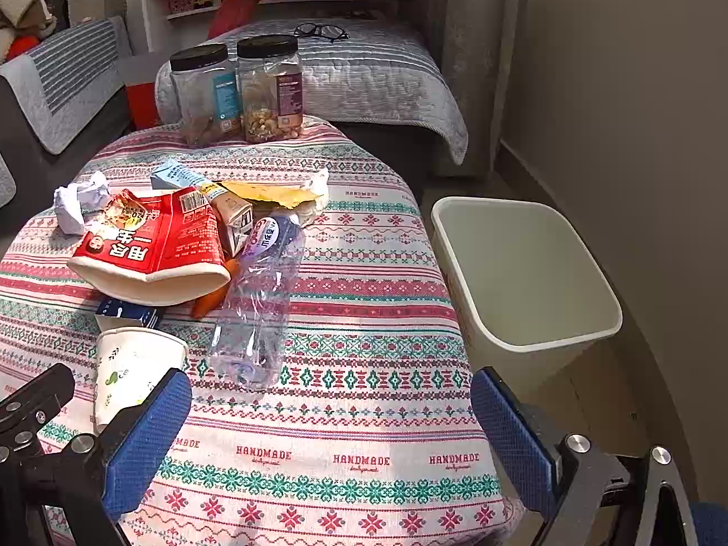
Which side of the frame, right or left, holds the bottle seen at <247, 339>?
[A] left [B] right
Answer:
A
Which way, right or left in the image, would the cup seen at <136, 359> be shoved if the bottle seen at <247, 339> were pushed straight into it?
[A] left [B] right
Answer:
A
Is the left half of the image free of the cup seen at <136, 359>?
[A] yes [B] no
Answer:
B
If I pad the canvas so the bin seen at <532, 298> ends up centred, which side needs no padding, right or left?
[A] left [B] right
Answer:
A
